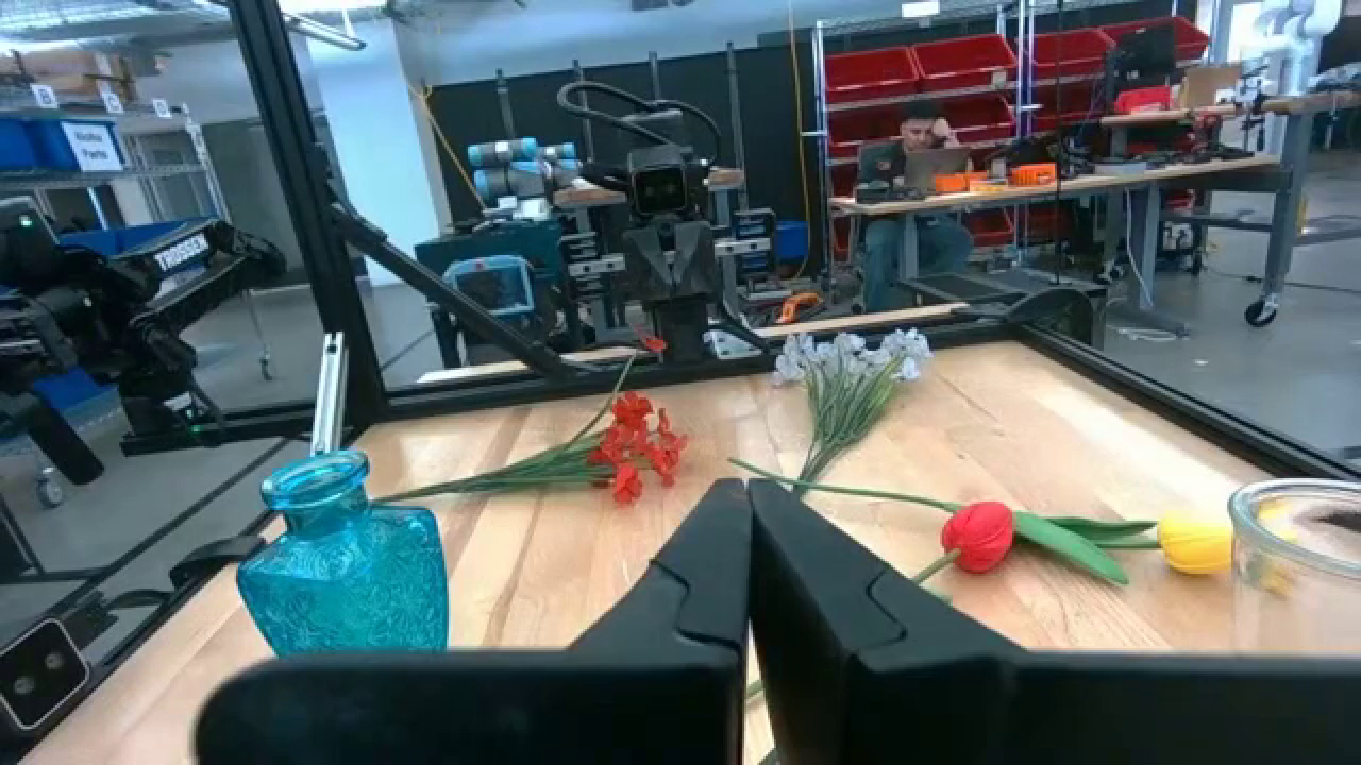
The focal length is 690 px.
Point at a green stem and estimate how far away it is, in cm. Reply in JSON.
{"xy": [909, 498], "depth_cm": 46.2}
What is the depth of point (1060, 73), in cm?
359.6
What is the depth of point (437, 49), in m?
4.563
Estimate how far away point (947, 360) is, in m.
0.727
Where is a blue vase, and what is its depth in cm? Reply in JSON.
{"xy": [343, 585], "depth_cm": 28.6}
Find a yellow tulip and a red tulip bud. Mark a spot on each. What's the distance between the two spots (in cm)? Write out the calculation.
Yellow tulip: at (1194, 540), depth ≈ 34.9 cm
Red tulip bud: at (975, 532), depth ≈ 37.6 cm
Offset across the image ≈ 10.2 cm
Depth offset = 37.6 - 34.9 = 2.7 cm
Straight-line distance = sqrt(offset across the image^2 + depth offset^2) = sqrt(10.2^2 + 2.7^2) = 10.6 cm
